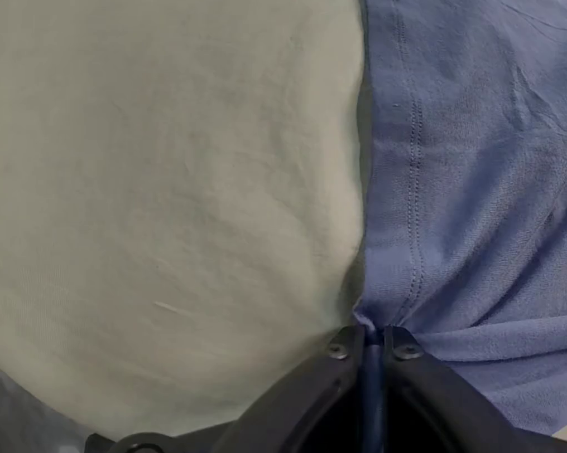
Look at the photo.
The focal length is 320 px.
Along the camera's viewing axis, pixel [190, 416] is 11.9 cm out.
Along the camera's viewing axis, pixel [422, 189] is 12.2 cm out.
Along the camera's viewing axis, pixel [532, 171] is 11.6 cm out.
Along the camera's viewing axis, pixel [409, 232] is 11.7 cm out.
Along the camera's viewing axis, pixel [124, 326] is 11.9 cm out.
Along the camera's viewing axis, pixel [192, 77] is 14.3 cm out.
